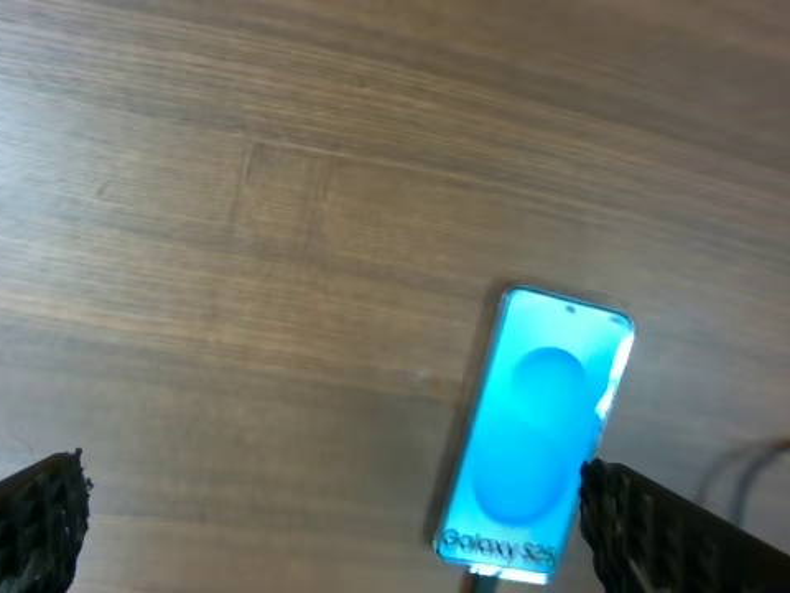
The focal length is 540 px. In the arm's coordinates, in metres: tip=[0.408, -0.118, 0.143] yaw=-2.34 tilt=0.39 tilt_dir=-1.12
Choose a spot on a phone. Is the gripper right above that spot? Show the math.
Phone: pixel (562, 338)
Going straight down, the gripper lands at: (294, 338)
Offset right in the picture ≈ 0.132 m
Offset up in the picture ≈ 0.000 m
Picture right, in the arm's axes = (cos(yaw), sin(yaw)) = (cos(-2.34), sin(-2.34)) = (-0.696, -0.718)
Picture up, in the arm's axes = (-sin(yaw), cos(yaw)) = (0.718, -0.696)
Move = offset right × picture right + offset up × picture up = 0.132 × (-0.696, -0.718) + 0.000 × (0.718, -0.696) = (-0.092, -0.095) m
Goal = tip + move = (0.408, -0.118) + (-0.092, -0.095) = (0.316, -0.213) m
Length of the move = √((-0.092)² + (-0.095)²) = 0.132 m
Lined up (within 0.02 m)? 0.132 ≥ 0.02, so no
